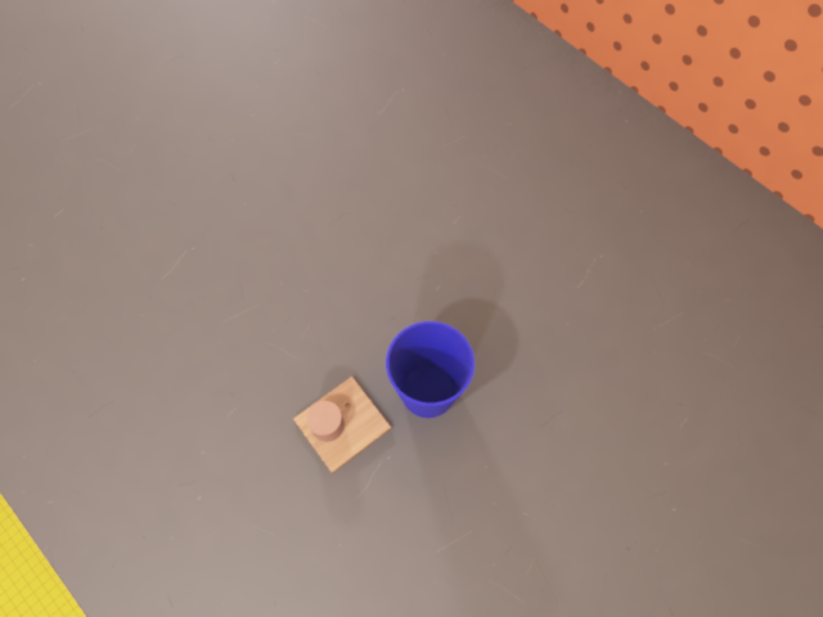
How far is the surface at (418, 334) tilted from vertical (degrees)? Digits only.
8
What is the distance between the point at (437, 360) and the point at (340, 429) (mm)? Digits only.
136
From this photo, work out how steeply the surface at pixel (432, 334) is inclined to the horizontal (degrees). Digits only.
82
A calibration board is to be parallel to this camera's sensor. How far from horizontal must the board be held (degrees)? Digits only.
23
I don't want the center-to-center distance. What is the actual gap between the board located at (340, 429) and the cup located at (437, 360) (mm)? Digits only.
28
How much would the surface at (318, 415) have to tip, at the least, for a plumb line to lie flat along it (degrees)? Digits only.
90
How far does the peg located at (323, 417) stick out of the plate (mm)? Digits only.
35
